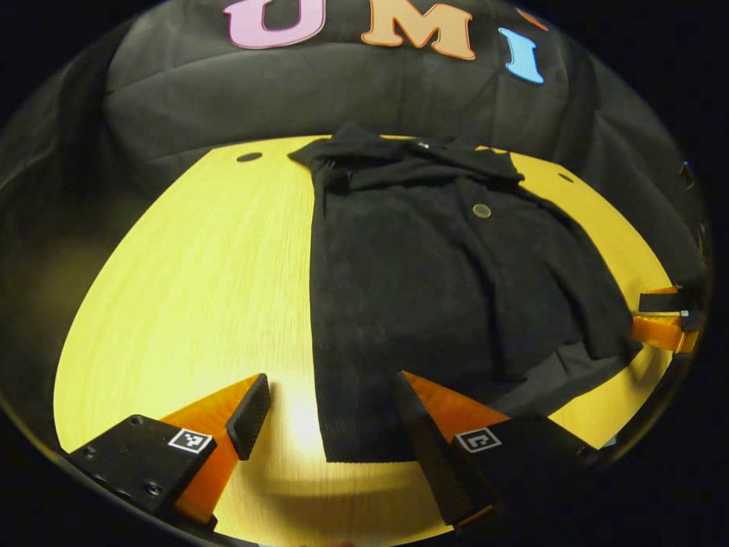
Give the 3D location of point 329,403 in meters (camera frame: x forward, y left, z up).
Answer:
(0.131, 0.018, -0.088)

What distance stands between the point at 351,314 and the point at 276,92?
66.8 cm

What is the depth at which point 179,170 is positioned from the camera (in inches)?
21.13

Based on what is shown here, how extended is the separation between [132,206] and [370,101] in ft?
2.634

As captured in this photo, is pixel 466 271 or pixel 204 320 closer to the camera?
pixel 204 320

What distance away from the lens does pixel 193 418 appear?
0.073m

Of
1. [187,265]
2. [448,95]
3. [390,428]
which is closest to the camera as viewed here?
[390,428]

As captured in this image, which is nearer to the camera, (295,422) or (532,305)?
(295,422)

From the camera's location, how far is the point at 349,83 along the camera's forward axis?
18.92 inches

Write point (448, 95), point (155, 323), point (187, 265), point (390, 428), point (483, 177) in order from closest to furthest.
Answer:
point (390, 428) → point (155, 323) → point (187, 265) → point (483, 177) → point (448, 95)

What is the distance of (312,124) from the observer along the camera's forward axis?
1.844 feet

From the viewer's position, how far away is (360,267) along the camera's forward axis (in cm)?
21.4

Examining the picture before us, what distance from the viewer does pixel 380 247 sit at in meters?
0.232

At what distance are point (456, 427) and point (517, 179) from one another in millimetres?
369

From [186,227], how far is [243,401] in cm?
26.3

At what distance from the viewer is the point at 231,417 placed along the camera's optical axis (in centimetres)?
8.3

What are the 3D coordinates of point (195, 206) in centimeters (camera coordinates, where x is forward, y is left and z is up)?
(28.6, 23.8, 11.0)

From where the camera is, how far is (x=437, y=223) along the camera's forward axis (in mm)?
256

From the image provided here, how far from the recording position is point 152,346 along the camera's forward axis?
0.467ft

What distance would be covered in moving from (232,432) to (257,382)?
0.164 feet

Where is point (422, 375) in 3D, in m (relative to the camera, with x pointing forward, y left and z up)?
(0.150, -0.040, -0.076)

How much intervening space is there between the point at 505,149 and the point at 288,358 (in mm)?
844

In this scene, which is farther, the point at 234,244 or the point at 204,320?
the point at 234,244
